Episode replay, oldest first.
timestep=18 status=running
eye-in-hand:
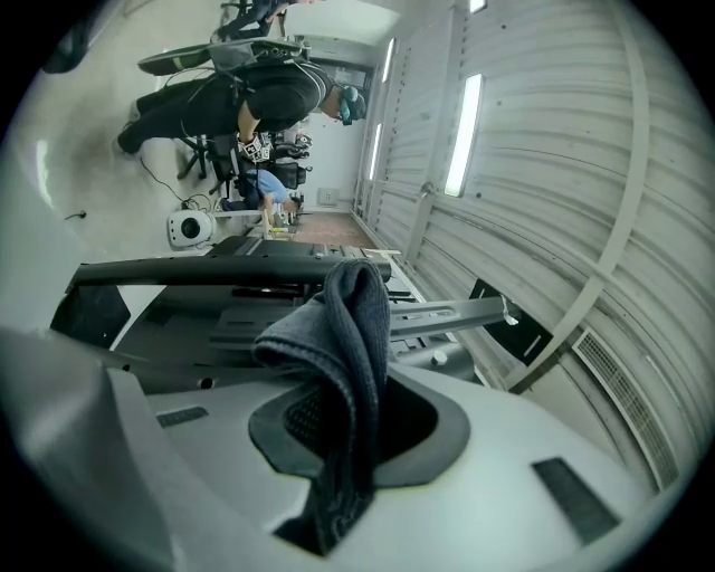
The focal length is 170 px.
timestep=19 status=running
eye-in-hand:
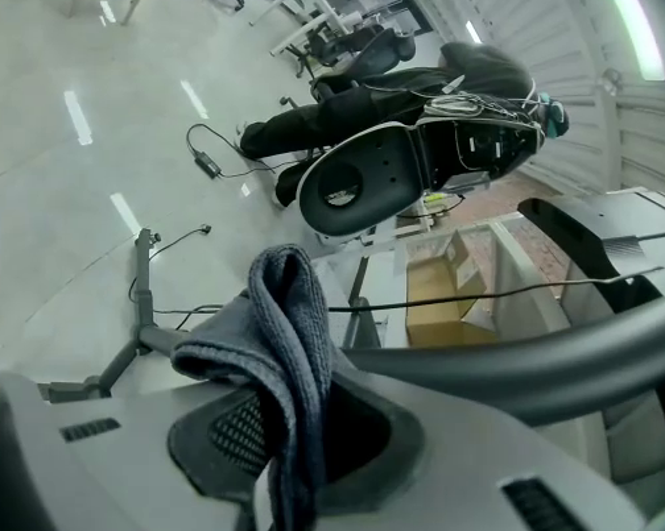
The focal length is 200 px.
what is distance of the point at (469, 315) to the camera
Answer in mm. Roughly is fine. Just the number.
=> 486
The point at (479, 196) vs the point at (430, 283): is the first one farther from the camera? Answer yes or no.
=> yes
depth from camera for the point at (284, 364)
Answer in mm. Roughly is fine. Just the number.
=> 77
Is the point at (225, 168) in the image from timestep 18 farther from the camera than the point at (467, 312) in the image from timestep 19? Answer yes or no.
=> yes
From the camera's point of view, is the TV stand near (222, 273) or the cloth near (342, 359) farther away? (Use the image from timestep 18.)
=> TV stand
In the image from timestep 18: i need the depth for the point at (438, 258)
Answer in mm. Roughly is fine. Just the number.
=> 2088
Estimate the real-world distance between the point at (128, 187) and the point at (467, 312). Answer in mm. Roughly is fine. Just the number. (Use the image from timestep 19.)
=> 1123
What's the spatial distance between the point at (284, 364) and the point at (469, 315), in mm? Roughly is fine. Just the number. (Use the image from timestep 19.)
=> 571
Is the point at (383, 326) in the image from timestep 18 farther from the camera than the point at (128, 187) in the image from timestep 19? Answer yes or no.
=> no
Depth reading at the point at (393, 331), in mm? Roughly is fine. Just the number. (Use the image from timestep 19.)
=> 561
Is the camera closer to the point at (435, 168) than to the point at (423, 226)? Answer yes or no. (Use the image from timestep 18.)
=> yes
